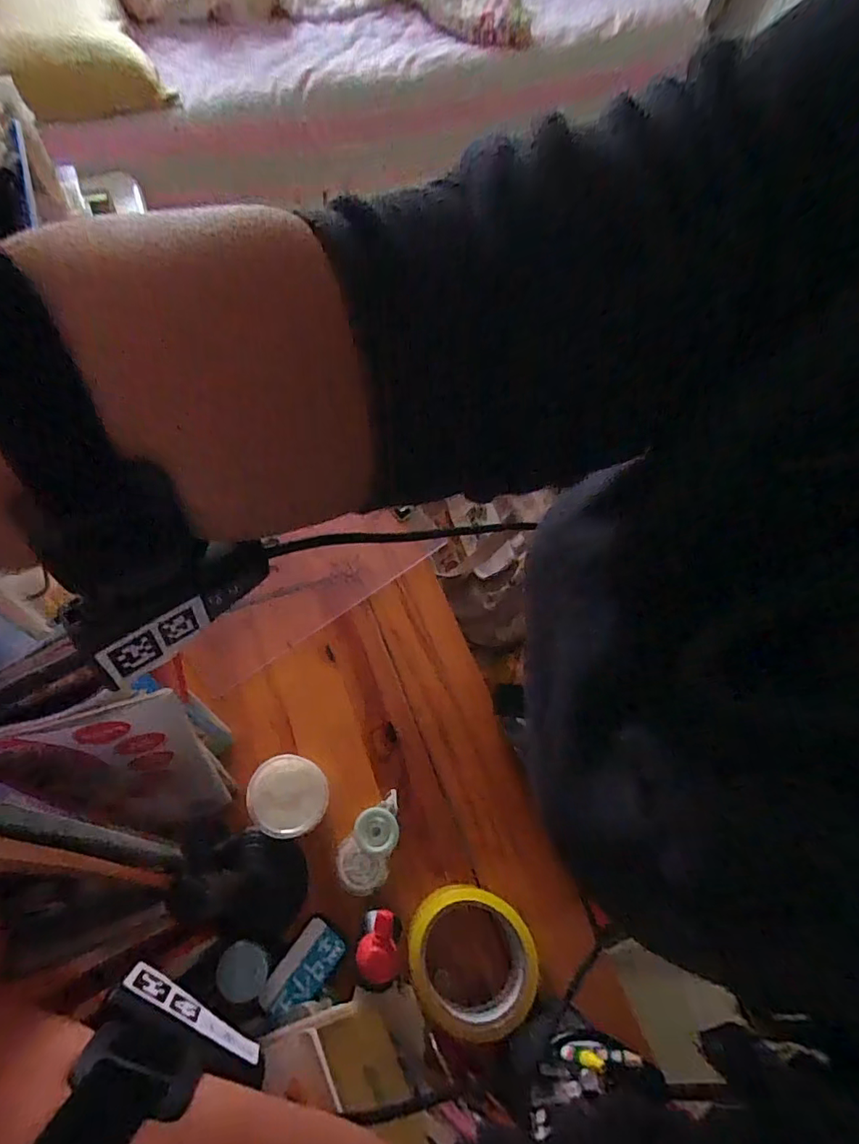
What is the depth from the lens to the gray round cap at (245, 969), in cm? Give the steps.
Edge pixels: (242, 940), (242, 1005)
True span across the view ≈ 5.2 cm
Apparent span = 1005 − 940 = 65 px
Focal length ≈ 530 px
Depth = focal length × true span / apparent span = 530 × 5.2 / 65 = 42.4 cm
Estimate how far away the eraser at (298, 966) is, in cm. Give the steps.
Edge pixels: (332, 926), (268, 1014)
True span across the view ≈ 8.9 cm
Apparent span = √((332 − 268)² + (1014 − 926)²) = 109 px
Depth = focal length × true span / apparent span = 530 × 8.9 / 109 = 43.3 cm
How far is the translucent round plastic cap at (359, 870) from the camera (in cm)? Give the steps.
Edge pixels: (336, 854), (385, 884)
True span across the view ≈ 5.0 cm
Apparent span = √((385 − 336)² + (884 − 854)²) = 57 px
Depth = focal length × true span / apparent span = 530 × 5.0 / 57 = 46.5 cm
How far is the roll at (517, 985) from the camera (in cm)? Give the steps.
Edge pixels: (473, 885), (473, 1045)
True span across the view ≈ 12.8 cm
Apparent span = 1045 − 885 = 160 px
Depth = focal length × true span / apparent span = 530 × 12.8 / 160 = 42.4 cm
